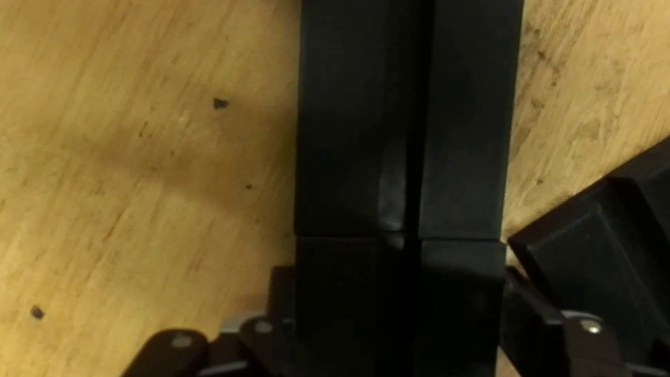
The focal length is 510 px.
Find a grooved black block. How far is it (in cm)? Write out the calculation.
Pixel: (462, 264)
Endpoints: (415, 317), (498, 323)
Apparent size = sqrt((498 - 415)^2 + (323 - 317)^2) = 83 px
True size: about 2.4 cm
Distance = focal length * true size / apparent size = 510 * 2.4 / 83 = 14.7 cm
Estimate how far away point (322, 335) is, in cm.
14.1
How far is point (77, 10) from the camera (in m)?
0.157
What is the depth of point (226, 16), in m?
0.158
